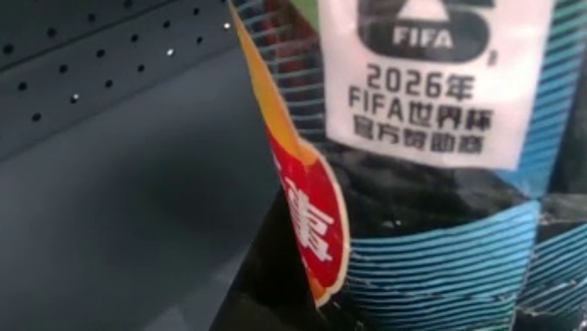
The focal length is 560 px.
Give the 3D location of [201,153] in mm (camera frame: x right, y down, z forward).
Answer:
(-58, -8, 371)

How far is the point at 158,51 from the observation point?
405 mm

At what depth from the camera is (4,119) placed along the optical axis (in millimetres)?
349

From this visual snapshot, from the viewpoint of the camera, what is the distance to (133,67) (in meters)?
0.396

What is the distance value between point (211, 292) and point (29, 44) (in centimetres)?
17.5

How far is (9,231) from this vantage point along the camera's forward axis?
1.049ft

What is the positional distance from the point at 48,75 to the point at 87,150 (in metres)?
0.049

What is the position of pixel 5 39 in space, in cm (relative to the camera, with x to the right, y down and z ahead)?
(-15.4, -6.8, 32.6)

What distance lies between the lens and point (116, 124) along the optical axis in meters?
0.384

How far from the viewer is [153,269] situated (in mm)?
307

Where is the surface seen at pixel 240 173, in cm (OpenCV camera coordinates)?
(-3.2, 0.5, 35.9)

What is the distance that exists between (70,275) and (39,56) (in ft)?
0.430

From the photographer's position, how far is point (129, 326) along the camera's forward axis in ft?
0.928

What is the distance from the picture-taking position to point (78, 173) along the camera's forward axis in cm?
35.1

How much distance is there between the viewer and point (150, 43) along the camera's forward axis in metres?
0.395

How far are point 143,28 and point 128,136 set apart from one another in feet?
0.241

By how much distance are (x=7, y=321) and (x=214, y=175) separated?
0.133m
